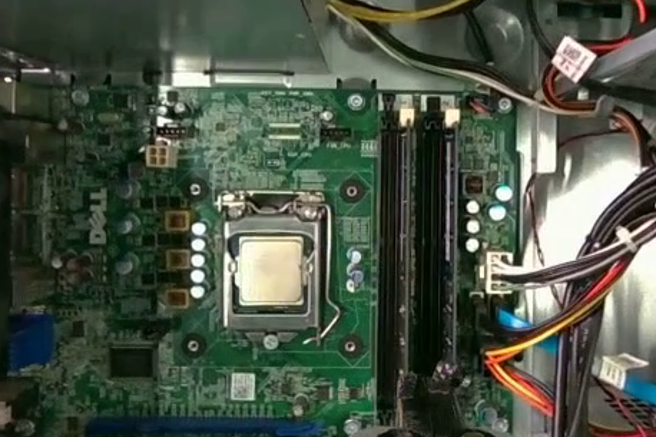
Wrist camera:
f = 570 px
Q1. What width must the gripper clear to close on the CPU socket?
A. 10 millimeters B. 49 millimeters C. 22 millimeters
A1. B.

